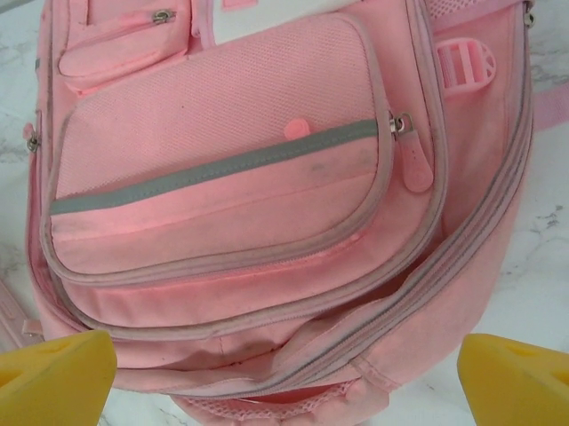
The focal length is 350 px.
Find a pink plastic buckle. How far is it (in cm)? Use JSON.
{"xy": [467, 59], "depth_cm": 18.6}
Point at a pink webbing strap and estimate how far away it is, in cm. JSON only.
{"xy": [20, 330], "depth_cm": 34.2}
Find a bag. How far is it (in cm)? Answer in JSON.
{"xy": [277, 204], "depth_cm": 17.0}
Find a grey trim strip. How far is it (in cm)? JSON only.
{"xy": [362, 129], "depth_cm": 16.6}
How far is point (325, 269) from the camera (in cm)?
16.3
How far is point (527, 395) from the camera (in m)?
0.068
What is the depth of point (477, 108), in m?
0.185
